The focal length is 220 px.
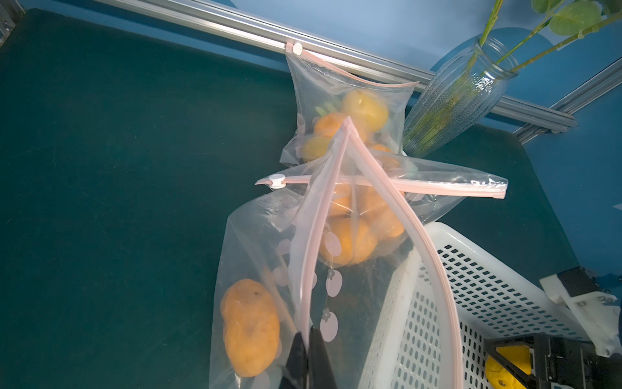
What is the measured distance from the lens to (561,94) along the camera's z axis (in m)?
0.506

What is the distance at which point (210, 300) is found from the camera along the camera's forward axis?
0.855ft

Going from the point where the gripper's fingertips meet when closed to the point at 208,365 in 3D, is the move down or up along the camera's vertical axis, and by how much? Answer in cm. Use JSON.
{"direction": "down", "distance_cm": 11.3}

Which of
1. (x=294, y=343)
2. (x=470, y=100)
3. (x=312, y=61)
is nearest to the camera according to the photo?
(x=294, y=343)

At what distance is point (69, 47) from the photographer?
325mm

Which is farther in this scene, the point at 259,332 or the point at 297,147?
the point at 297,147

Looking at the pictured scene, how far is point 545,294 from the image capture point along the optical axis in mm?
284

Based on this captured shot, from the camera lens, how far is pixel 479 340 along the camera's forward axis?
357 mm

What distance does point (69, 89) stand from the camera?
0.303m

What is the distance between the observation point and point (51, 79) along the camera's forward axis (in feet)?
0.986

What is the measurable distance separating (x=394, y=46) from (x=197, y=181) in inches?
16.66

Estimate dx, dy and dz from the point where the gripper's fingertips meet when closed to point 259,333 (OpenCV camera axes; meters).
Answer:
(-0.051, 0.075, 0.136)

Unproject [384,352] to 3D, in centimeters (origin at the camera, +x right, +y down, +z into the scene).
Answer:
(7.5, 13.4, 21.2)

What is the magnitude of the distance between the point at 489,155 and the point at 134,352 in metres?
0.745

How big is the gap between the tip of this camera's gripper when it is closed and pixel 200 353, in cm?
21.4

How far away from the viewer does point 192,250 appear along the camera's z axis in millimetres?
274

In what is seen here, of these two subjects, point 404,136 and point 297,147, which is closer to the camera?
point 297,147

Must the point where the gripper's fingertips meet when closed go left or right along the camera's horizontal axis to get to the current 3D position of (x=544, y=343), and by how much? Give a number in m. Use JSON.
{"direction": "right", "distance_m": 0.284}

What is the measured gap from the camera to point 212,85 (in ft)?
1.219

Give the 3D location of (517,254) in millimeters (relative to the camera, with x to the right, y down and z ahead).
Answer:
(422, 91, 435)

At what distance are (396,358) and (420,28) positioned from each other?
1.595 feet

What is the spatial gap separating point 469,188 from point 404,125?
0.812ft

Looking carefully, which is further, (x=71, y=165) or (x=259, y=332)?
(x=71, y=165)

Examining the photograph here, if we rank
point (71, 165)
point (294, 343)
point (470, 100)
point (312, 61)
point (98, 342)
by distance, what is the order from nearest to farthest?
point (294, 343), point (98, 342), point (71, 165), point (470, 100), point (312, 61)

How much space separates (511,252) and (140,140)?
0.679m

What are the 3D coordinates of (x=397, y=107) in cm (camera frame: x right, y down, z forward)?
(15.5, -16.0, 37.4)

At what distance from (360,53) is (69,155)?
0.470 meters
